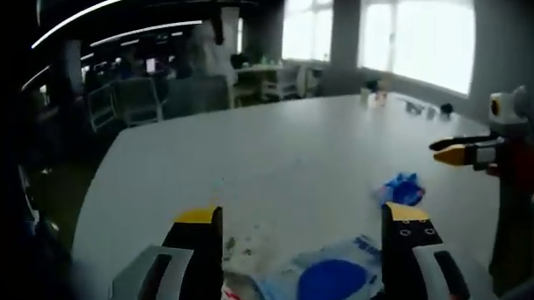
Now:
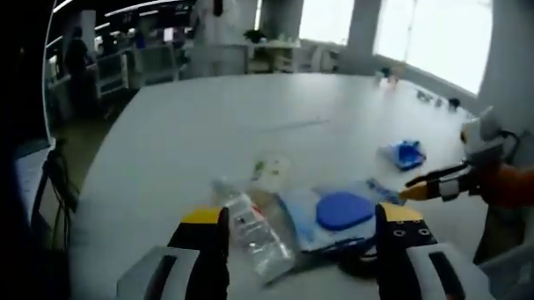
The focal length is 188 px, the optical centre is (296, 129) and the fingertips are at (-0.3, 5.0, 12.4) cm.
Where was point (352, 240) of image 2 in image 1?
out of view
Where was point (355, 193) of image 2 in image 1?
[343, 259]
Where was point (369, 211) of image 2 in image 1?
[359, 279]
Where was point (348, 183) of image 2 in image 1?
[335, 245]
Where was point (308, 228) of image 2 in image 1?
out of view
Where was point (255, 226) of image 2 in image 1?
out of view
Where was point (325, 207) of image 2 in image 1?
[308, 282]
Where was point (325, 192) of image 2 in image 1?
[309, 262]
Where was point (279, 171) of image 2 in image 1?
[252, 250]
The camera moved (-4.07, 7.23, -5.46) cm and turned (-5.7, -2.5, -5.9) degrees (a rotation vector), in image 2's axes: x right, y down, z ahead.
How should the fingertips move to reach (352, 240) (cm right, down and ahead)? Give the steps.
Match in image 1: out of view, so can't triangulate
Estimated depth: about 21.0 cm
Right of the camera: about 7.4 cm
Down from the camera: about 14.8 cm
Offset = (right, down, depth) - fingertips = (7.4, 14.8, 21.0) - (-0.3, 5.0, 12.4) = (7.7, 9.8, 8.6) cm
Would closing now pinch that exact spot? no
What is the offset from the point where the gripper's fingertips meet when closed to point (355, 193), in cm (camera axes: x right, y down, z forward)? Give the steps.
Match in image 1: (343, 259)
Lens distortion: too large to triangulate
Estimated depth: about 31.7 cm
Right of the camera: about 10.8 cm
Down from the camera: about 11.9 cm
Offset = (right, down, depth) - fingertips = (10.8, 11.9, 31.7) - (-0.3, 5.0, 12.4) = (11.1, 6.9, 19.3) cm
Would closing now pinch that exact spot? no
